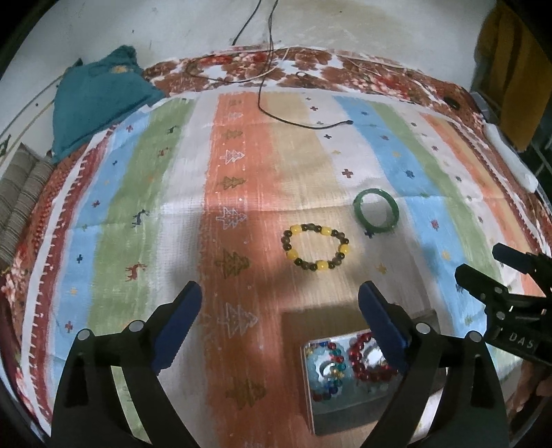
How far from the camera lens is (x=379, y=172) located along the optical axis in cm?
34.9

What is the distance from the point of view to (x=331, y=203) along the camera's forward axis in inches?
12.08

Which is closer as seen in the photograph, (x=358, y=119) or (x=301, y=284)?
(x=301, y=284)

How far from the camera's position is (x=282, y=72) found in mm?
580

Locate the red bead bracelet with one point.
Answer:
[369, 358]

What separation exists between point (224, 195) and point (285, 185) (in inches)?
3.70

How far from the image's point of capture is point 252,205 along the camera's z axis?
0.971ft

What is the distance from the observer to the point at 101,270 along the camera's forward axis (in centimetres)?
22.3

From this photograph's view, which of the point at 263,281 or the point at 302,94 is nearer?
the point at 263,281

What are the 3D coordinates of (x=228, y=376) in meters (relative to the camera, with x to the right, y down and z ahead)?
(-0.052, 0.151, 0.172)

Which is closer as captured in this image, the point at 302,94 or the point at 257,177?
the point at 257,177

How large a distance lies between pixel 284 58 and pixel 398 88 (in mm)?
468

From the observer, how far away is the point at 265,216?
0.289 meters

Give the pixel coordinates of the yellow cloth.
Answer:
[506, 69]

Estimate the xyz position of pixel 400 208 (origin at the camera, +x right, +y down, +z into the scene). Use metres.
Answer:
(0.198, -0.032, 0.307)

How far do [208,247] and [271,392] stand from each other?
186 mm

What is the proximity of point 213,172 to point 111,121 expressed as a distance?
0.447m

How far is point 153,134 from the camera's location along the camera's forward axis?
0.385 metres

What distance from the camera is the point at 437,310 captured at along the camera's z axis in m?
0.218
